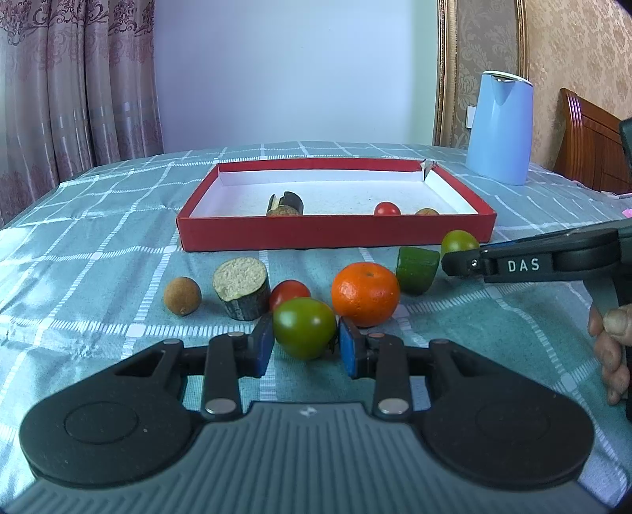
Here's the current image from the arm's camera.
In this image, the depth of the spot at [209, 379] is roughly 71 millimeters.
The distance between the camera and the spot at [296, 102] comes out to 1097 millimeters.
The brown ball at [182, 295] has a depth from the camera of 177 millimeters.
Between the green tomato at [304, 327] and the blue kettle at [499, 126], the nearer to the camera turns out to be the green tomato.
Of the spot at [464, 37] and the checked green cloth at [98, 244], nearest the camera position is the checked green cloth at [98, 244].
